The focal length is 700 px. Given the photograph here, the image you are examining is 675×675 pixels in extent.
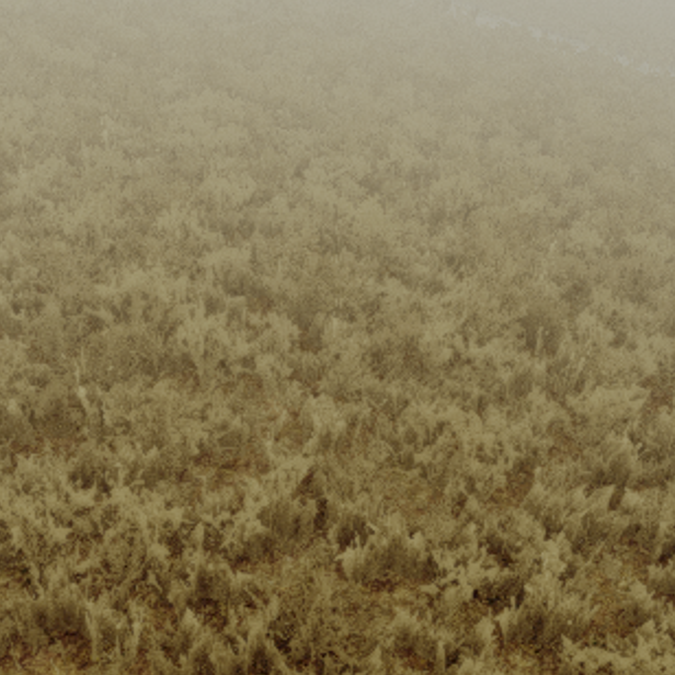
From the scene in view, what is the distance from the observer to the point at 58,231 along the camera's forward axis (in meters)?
6.84

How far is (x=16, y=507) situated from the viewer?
3.76 m

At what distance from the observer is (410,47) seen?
652 inches

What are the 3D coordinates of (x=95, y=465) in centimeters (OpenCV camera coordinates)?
(-140, 75, 447)

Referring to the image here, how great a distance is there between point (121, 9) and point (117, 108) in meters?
6.05

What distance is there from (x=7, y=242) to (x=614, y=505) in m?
5.18

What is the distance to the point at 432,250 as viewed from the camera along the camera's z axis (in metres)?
7.51

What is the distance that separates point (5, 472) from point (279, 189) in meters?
4.55

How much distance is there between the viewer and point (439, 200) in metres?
8.38

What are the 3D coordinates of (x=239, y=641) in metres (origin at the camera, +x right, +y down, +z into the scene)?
(-0.42, 1.41, 3.44)

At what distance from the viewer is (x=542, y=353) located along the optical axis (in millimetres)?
6513

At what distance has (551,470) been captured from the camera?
5.18 m

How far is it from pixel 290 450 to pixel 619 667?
255 centimetres

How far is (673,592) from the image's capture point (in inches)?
170

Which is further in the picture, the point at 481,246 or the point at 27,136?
the point at 27,136

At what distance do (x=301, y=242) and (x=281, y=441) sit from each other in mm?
2128

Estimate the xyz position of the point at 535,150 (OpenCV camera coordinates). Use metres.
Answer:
(3.26, -3.05, 10.92)

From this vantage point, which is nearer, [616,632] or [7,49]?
[616,632]

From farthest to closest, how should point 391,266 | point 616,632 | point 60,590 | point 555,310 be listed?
point 391,266, point 555,310, point 616,632, point 60,590

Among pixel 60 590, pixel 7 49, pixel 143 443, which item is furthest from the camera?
pixel 7 49

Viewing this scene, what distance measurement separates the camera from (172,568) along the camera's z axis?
3.87m

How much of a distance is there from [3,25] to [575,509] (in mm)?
11686

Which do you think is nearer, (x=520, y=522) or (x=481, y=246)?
(x=520, y=522)
